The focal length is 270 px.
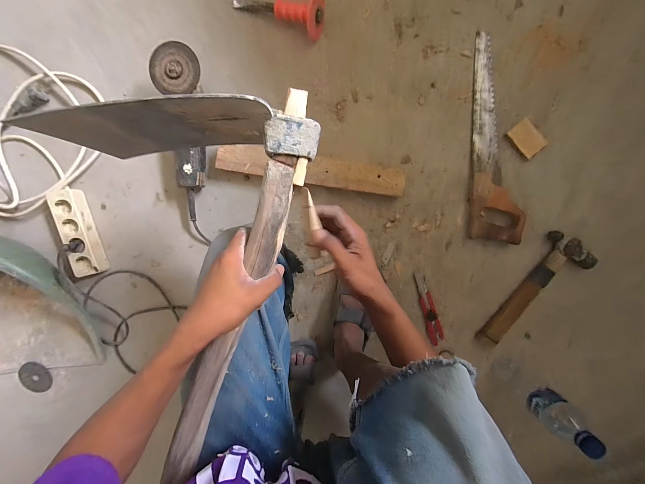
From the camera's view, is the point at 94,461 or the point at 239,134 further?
the point at 239,134

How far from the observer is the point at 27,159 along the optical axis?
0.650 meters

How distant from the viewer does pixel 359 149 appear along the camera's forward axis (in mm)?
609

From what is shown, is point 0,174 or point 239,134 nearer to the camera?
point 239,134

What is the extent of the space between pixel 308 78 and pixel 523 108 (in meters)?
0.461

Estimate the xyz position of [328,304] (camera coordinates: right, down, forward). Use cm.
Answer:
(1.4, 15.0, 65.5)

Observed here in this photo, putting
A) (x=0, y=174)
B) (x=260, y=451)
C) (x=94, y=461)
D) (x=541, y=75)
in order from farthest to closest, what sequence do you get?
(x=0, y=174)
(x=541, y=75)
(x=260, y=451)
(x=94, y=461)

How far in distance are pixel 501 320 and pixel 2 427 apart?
4.505ft

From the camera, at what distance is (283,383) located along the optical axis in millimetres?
389

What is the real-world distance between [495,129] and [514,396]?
65.7 centimetres

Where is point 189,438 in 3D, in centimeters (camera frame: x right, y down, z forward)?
(-16.6, 24.4, 33.8)

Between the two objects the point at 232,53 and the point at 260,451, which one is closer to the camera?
the point at 260,451

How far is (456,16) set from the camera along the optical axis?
56.5 cm

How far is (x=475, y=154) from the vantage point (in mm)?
588

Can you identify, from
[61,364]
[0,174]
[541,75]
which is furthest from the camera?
[61,364]

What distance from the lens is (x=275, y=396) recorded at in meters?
0.373

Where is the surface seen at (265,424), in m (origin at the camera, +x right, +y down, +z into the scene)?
(-0.074, 0.235, 0.349)

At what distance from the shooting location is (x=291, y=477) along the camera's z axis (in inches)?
10.72

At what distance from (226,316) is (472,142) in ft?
1.960

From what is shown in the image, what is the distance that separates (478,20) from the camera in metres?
0.570

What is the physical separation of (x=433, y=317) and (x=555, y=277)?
283mm

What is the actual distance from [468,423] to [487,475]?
0.087 ft

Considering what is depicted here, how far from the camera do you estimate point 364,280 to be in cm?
34.5
